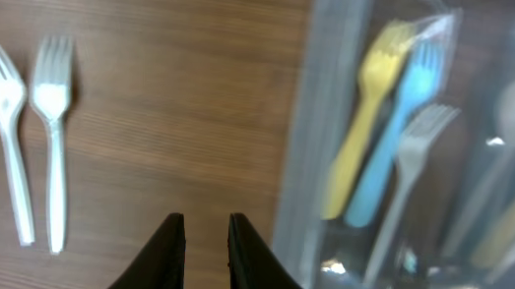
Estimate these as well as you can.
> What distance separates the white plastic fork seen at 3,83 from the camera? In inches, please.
9.8 inches
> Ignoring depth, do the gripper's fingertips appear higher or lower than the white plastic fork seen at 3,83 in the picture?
Lower
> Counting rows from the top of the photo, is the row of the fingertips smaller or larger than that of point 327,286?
Smaller
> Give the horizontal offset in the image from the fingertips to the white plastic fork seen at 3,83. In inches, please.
Left by 6.4 inches
